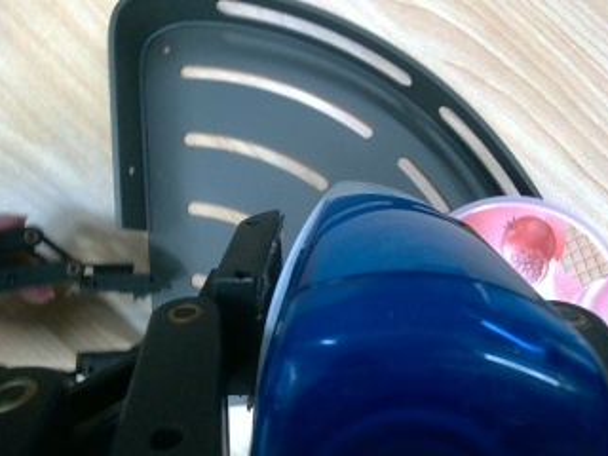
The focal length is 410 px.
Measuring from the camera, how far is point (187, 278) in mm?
233

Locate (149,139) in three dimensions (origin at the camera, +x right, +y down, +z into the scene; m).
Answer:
(-0.089, -0.051, 0.237)

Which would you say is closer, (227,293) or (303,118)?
(227,293)

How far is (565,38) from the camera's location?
9.57 inches

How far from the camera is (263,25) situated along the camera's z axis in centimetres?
23.8

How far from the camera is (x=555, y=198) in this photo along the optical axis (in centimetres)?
23.7

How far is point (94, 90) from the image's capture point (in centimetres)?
24.2

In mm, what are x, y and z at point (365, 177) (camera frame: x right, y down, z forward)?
(35, -29, 236)

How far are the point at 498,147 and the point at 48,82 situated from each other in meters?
0.26

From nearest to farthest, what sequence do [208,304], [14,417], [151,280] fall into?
[14,417] < [208,304] < [151,280]

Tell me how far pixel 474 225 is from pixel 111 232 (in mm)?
193

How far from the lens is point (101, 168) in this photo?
0.24m

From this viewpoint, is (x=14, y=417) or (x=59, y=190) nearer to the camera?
(x=14, y=417)

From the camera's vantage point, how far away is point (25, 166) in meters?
0.24

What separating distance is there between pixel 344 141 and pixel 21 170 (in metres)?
0.19

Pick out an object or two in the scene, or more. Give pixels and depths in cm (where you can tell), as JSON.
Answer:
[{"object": "blue bottle", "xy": [424, 333]}, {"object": "cup", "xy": [563, 261], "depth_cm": 16.3}]

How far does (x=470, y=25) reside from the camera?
0.24 m

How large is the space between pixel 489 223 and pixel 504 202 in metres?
0.01
